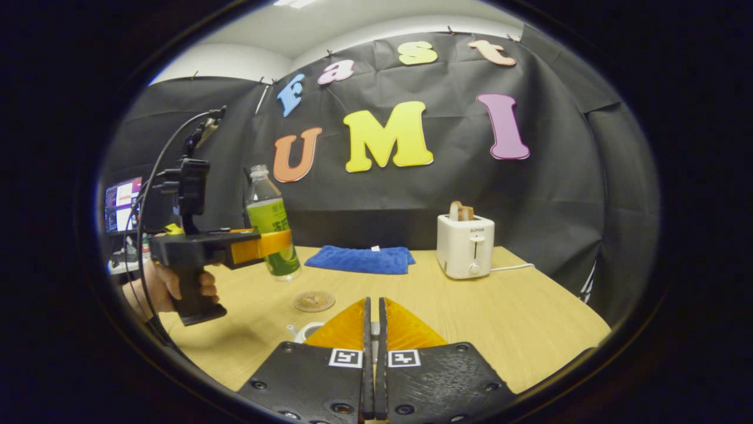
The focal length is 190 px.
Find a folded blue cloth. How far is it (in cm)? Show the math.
Location: (360, 259)
Opposite edges: (308, 259), (415, 261)
Size in pixels = √((415 − 308)² + (261 − 259)²) = 107 px
Real size ≈ 37.9 cm
Depth = focal length × real size / size in pixels = 190 × 37.9 / 107 = 67.3 cm
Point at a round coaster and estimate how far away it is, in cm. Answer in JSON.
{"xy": [314, 301], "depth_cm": 39.5}
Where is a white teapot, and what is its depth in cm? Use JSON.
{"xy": [301, 331], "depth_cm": 20.4}
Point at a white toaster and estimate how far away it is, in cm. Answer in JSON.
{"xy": [465, 245], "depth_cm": 42.8}
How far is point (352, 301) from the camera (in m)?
0.40
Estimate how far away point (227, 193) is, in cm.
98.2
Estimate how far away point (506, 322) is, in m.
0.24
